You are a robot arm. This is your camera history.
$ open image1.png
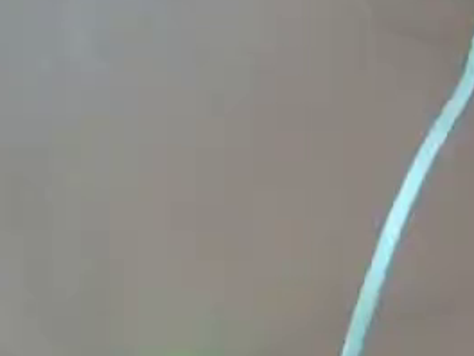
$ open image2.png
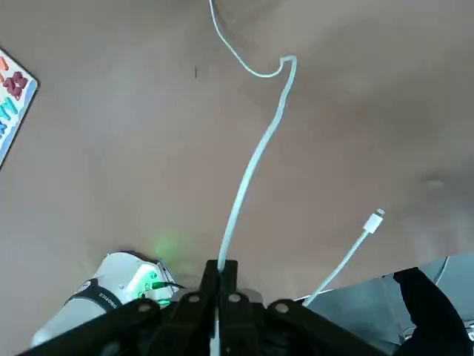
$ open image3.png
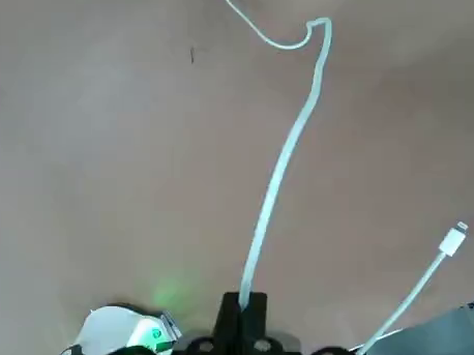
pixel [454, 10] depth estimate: 47 centimeters
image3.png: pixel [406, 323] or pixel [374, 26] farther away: Pixel [406, 323]
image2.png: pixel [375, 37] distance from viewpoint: 45 centimeters
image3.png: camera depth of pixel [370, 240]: 57 centimeters
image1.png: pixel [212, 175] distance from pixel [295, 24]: 14 centimeters
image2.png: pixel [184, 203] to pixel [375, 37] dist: 46 centimeters
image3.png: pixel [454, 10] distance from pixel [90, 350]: 69 centimeters
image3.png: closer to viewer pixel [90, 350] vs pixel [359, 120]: Pixel [359, 120]
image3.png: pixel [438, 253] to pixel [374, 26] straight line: 33 centimeters
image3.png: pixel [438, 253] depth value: 56 centimeters
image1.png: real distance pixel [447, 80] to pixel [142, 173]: 26 centimeters
